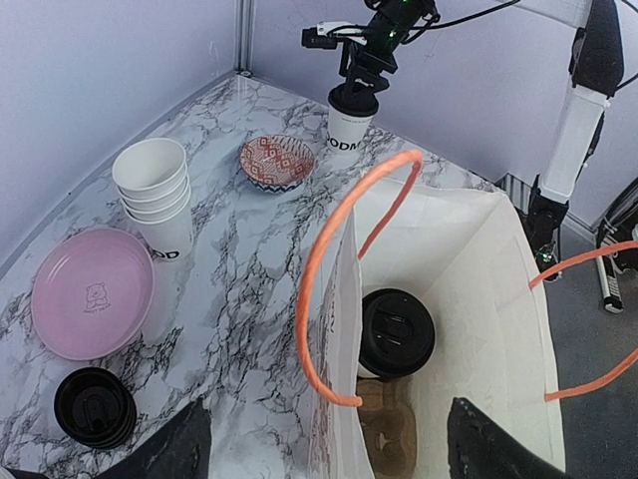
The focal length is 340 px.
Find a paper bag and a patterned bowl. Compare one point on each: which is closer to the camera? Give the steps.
Paper bag: pixel (453, 248), depth ≈ 28.2 cm
Patterned bowl: pixel (277, 162), depth ≈ 56.3 cm
Depths: 28.2 < 56.3
Closer to the camera: paper bag
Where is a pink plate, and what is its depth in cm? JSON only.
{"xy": [92, 296], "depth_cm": 38.7}
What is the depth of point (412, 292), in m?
0.35
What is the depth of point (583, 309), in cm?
52.2
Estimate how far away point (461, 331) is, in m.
0.27
